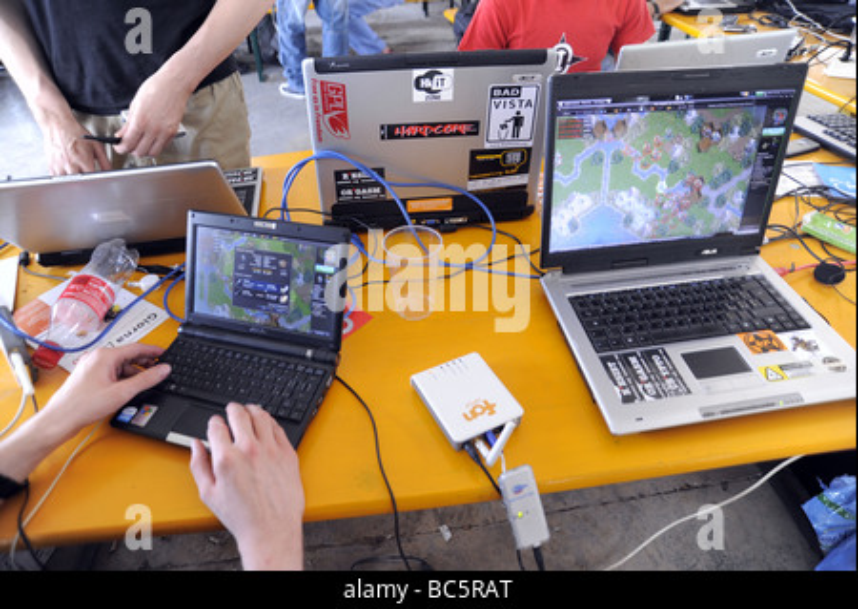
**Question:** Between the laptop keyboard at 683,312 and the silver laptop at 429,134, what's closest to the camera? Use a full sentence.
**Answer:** Looking at the laptop keyboard at 683,312 and the silver laptop at 429,134, what sits nearer the lens is the laptop keyboard.

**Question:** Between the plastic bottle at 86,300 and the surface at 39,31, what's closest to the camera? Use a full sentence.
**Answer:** Looking at the plastic bottle at 86,300 and the surface at 39,31, what sits nearer the lens is the plastic bottle at 86,300.

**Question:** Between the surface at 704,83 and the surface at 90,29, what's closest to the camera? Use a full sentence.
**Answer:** Looking at the surface at 704,83 and the surface at 90,29, what sits nearer the lens is the surface at 704,83.

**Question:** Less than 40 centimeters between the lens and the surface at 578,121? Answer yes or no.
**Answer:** No

